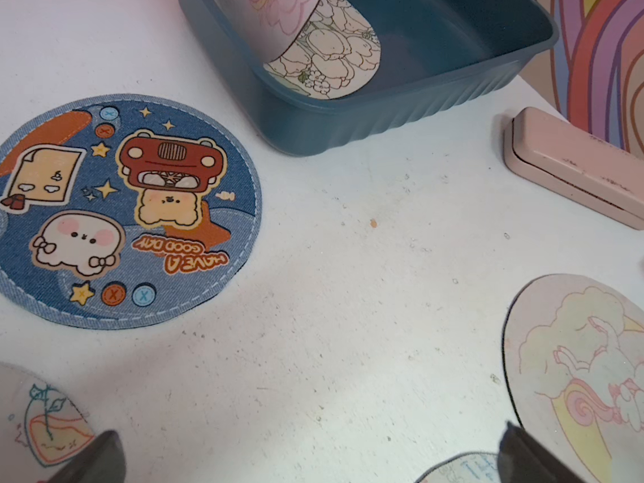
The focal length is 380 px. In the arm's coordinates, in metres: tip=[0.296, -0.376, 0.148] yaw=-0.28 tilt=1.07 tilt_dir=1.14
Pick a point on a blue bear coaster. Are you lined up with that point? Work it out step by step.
Blue bear coaster: pixel (114, 213)
Going straight down, the gripper lands at: (239, 480)
Error right in the picture ≈ -0.098 m
Error up in the picture ≈ 0.142 m
Picture right, in the arm's axes = (cos(yaw), sin(yaw)) = (cos(-0.28), sin(-0.28)) = (0.961, -0.276)
Picture up, in the arm's axes = (-sin(yaw), cos(yaw)) = (0.276, 0.961)
Move = error right · picture right + error up · picture up = -0.098 · (0.961, -0.276) + 0.142 · (0.276, 0.961) = (-0.055, 0.164) m
New position = tip + move = (0.296, -0.376) + (-0.055, 0.164) = (0.241, -0.212) m
Length of the move = √((-0.055)² + 0.164²) = 0.173 m
Lined up (within 0.02 m)? 0.173 ≥ 0.02, so no
